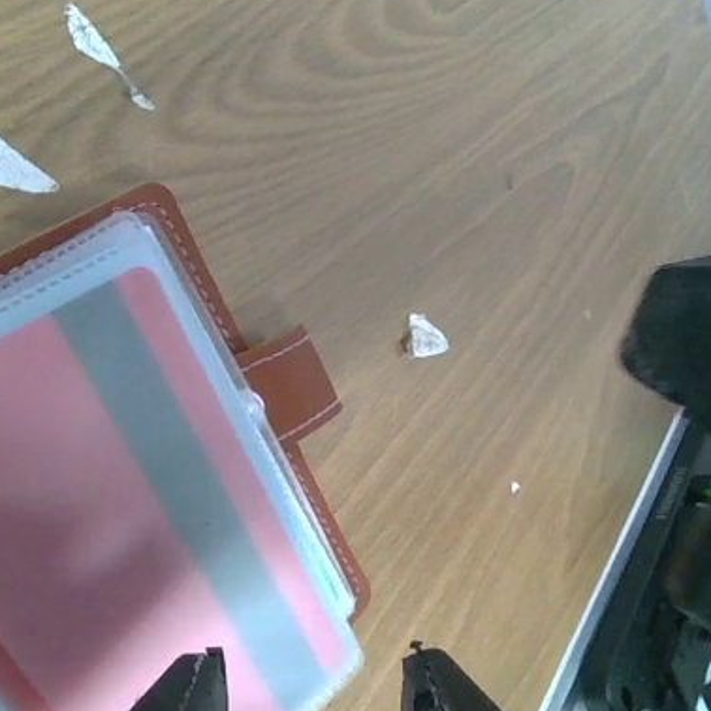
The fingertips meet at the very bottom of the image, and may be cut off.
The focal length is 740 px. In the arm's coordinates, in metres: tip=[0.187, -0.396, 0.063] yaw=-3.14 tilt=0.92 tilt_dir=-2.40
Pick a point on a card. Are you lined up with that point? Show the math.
Card: at (85, 531)
Going straight down, the gripper lands at: (154, 660)
Error right in the image ≈ -0.014 m
Error up in the image ≈ 0.022 m
Image right, in the arm's axes = (cos(yaw), sin(yaw)) = (cos(-3.14), sin(-3.14)) = (-1.000, -0.002)
Image up, in the arm's axes = (-sin(yaw), cos(yaw)) = (0.002, -1.000)
Move = error right × image right + error up × image up = -0.014 × (-1.000, -0.002) + 0.022 × (0.002, -1.000) = (0.014, -0.022) m
Target = tip + move = (0.187, -0.396) + (0.014, -0.022) = (0.201, -0.418) m
Distance to move = √(0.014² + (-0.022)²) = 0.026 m
Lined up (within 0.02 m)? 0.026 ≥ 0.02, so no
